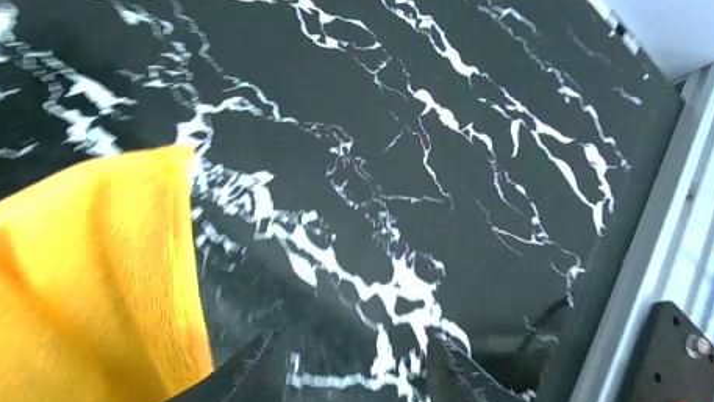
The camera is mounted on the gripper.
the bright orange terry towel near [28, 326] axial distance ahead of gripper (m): 0.033
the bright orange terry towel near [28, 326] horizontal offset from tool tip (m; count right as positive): -0.107
